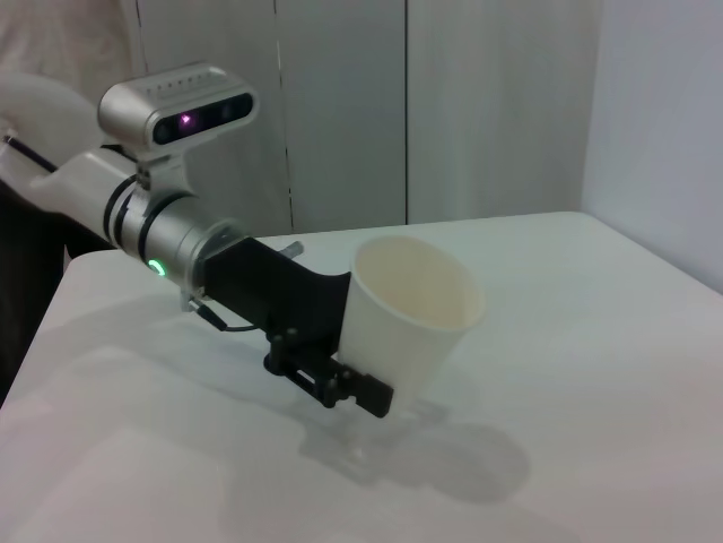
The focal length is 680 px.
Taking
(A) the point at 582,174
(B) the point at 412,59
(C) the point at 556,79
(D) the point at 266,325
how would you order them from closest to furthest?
(D) the point at 266,325 < (A) the point at 582,174 < (C) the point at 556,79 < (B) the point at 412,59

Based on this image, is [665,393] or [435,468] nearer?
[435,468]

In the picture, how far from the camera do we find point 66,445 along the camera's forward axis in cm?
43.6

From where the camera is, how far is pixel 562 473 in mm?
415

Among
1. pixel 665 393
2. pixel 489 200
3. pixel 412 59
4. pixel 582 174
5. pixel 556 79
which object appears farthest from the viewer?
pixel 412 59

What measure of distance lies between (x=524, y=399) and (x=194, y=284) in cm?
24.1

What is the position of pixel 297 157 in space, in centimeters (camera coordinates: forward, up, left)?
(197.9, 33.4, 20.7)

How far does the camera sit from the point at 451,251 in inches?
29.15

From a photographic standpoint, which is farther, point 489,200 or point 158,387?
point 489,200

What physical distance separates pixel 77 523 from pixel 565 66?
1.008 meters

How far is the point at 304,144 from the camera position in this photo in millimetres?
1964

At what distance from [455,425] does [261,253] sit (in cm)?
17.3

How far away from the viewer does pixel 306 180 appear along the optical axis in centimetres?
200.9

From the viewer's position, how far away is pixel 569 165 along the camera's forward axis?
115.4cm

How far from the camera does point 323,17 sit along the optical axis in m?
1.812

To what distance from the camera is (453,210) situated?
1.667 m

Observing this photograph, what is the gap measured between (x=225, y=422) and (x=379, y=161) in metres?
1.598

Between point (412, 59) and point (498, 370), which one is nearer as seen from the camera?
point (498, 370)

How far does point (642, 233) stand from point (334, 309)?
0.489 meters

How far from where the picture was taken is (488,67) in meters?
1.369

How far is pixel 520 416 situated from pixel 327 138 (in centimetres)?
158.4

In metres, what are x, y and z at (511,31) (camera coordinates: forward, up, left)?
(1.269, 0.446, -0.261)

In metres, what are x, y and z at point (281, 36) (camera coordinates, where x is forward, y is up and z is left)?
(1.830, 0.628, 0.232)
